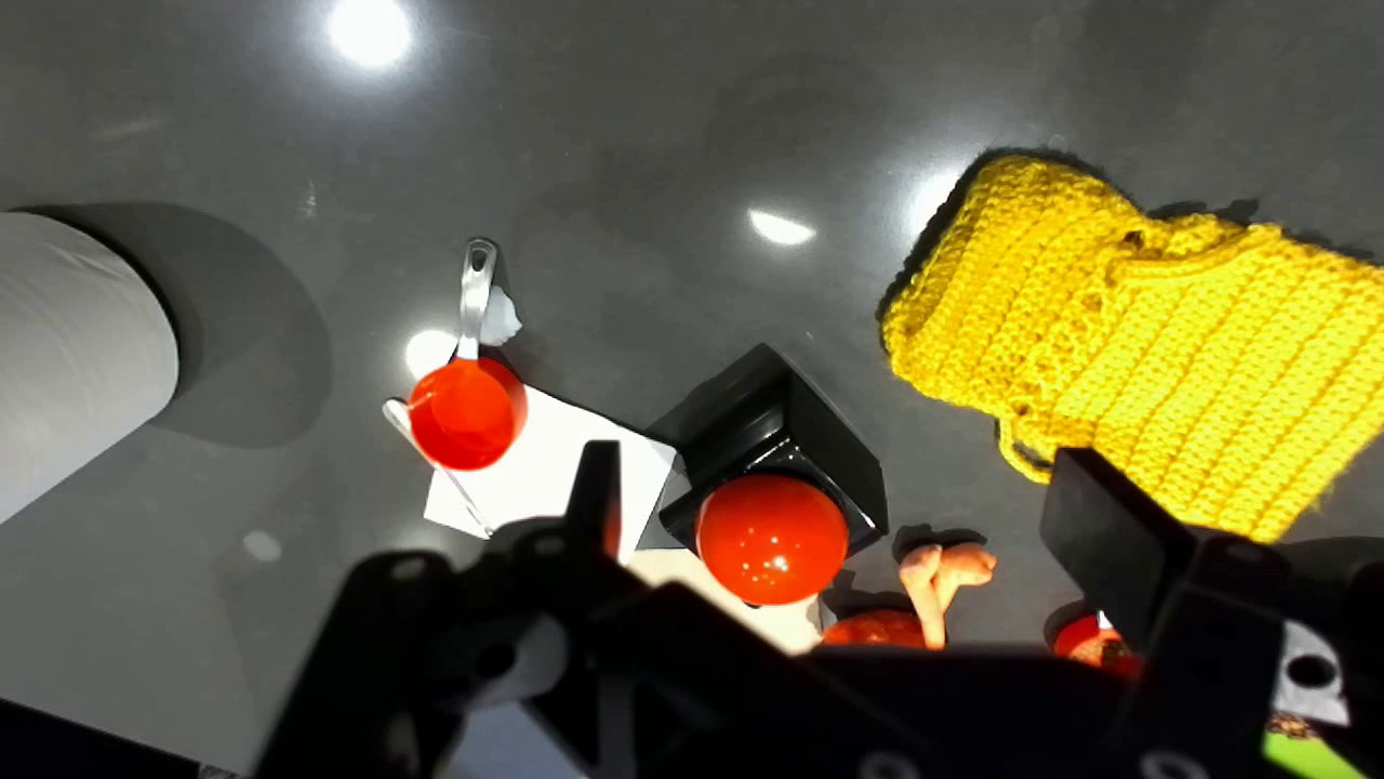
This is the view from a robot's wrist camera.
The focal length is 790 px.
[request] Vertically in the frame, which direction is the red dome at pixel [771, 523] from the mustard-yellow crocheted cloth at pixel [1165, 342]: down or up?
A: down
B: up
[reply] A
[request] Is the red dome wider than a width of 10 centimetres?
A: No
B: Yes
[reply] A
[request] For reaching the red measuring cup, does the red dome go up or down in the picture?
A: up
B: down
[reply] A
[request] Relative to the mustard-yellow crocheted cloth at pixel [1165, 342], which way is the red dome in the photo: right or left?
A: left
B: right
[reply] A
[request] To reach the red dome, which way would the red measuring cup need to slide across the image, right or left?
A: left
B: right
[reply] B
